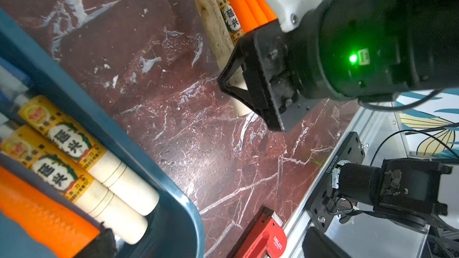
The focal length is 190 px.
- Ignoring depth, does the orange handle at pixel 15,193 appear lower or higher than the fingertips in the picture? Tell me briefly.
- In the picture, the orange handle at pixel 15,193 appears higher than the fingertips.
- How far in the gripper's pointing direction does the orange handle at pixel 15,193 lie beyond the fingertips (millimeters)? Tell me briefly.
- 42 mm.
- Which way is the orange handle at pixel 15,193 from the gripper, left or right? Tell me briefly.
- It's left for the orange handle at pixel 15,193.
